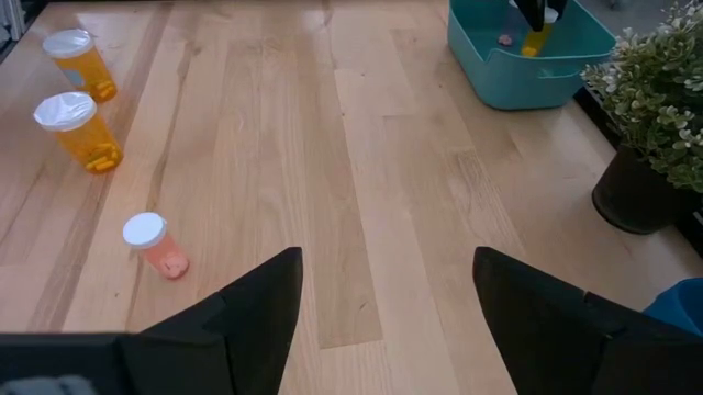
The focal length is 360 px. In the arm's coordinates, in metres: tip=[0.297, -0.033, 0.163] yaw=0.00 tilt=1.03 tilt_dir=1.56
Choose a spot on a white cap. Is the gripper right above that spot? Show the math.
White cap: at (67, 110)
Spot straight below the gripper: (363, 381)
Gap right in the image ≈ -0.258 m
Gap up in the image ≈ 0.194 m
Image right, in the arm's axes = (cos(yaw), sin(yaw)) = (cos(0.00), sin(0.00)) = (1.000, 0.000)
Image up, in the arm's axes = (-sin(yaw), cos(yaw)) = (0.000, 1.000)
Move = gap right × image right + gap up × image up = -0.258 × (1.000, 0.000) + 0.194 × (0.000, 1.000) = (-0.258, 0.194) m
Goal = tip + move = (0.297, -0.033) + (-0.258, 0.194) = (0.039, 0.161) m
Length of the move = √((-0.258)² + 0.194²) = 0.323 m
Lined up (within 0.02 m)? 0.323 ≥ 0.02, so no
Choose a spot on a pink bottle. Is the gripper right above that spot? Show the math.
Pink bottle: at (145, 234)
Spot straight below the gripper: (363, 381)
Gap right in the image ≈ -0.151 m
Gap up in the image ≈ 0.076 m
Image right, in the arm's axes = (cos(yaw), sin(yaw)) = (cos(0.00), sin(0.00)) = (1.000, 0.000)
Image up, in the arm's axes = (-sin(yaw), cos(yaw)) = (0.000, 1.000)
Move = gap right × image right + gap up × image up = -0.151 × (1.000, 0.000) + 0.076 × (0.000, 1.000) = (-0.151, 0.076) m
Goal = tip + move = (0.297, -0.033) + (-0.151, 0.076) = (0.146, 0.043) m
Length of the move = √((-0.151)² + 0.076²) = 0.169 m
Lined up (within 0.02 m)? 0.169 ≥ 0.02, so no
